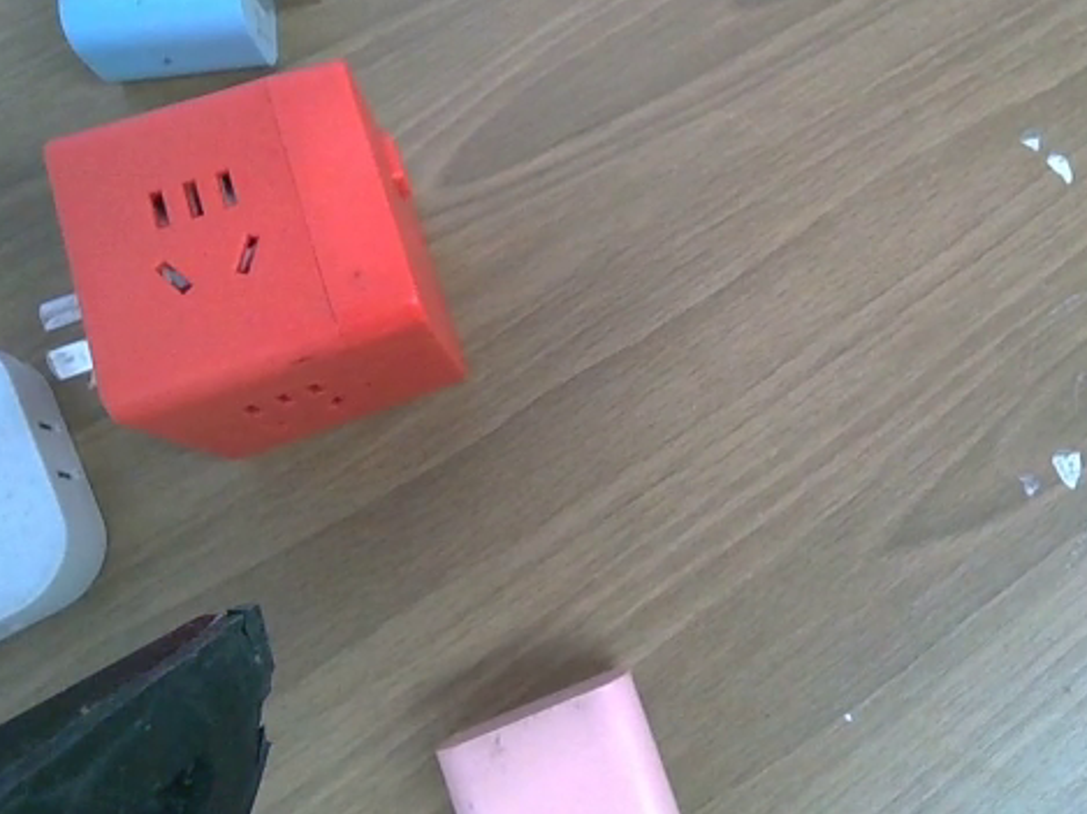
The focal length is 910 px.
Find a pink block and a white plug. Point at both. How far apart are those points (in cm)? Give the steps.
Pink block: at (559, 789), depth ≈ 17.8 cm
White plug: at (24, 527), depth ≈ 19.2 cm
Gap in the image plane ≈ 12.6 cm
Depth gap = 19.2 − 17.8 = 1.4 cm
Total distance = √(gap in the image plane² + depth gap²) = √(12.6² + 1.4²) = 12.7 cm
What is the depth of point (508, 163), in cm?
24.1
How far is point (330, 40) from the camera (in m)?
0.247
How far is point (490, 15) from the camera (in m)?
0.252
